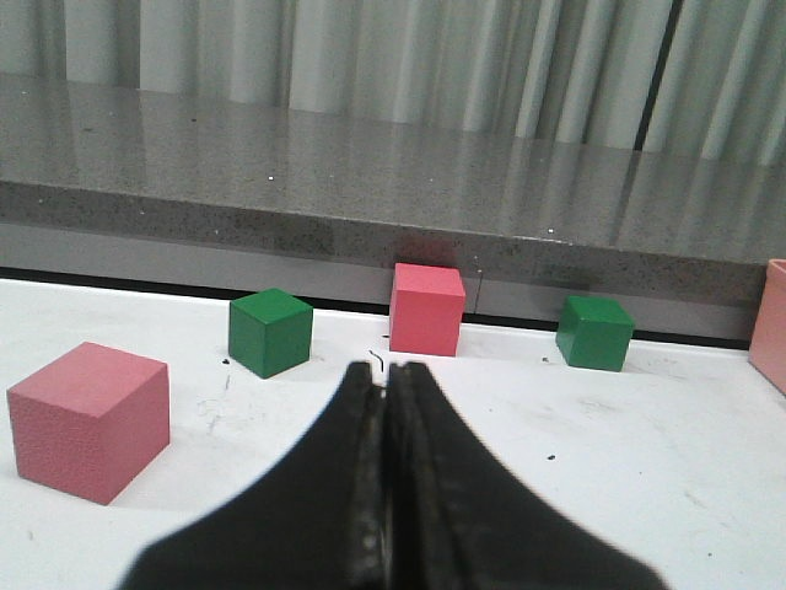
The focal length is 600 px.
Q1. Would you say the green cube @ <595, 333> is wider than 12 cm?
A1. no

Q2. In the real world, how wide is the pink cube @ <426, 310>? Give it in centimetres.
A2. 6.3 cm

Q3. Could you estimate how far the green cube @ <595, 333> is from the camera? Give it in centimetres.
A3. 52.8 cm

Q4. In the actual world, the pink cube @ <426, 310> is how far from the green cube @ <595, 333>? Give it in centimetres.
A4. 15.0 cm

